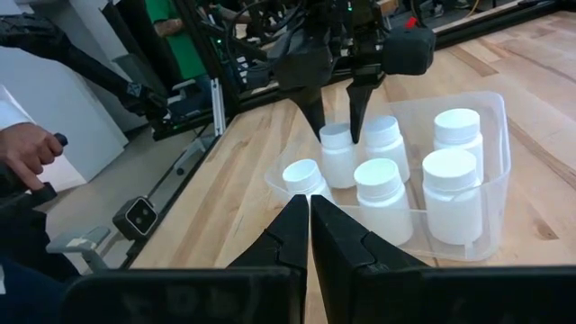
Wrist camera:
Depth of the spot at pixel (185,226) from the viewer?
Answer: 16.8 inches
What's the distance to the spot at pixel (502,27) from the camera position?
Answer: 23.7 inches
Does the spot at pixel (355,256) appear deeper in the image than the spot at pixel (90,201)? (Y/N)
Answer: N
how far between the spot at pixel (502,27) and the spot at pixel (487,192)
Answer: 23.2 inches
What's the camera depth reading for the spot at pixel (487,192)?
Answer: 7.9 inches
Tell me whether the spot at pixel (290,128) is closer to the camera than the spot at pixel (164,62). (Y/N)
Answer: Y
Can you measure the spot at pixel (164,62) to the spot at pixel (355,256)?
Answer: 155.3 inches
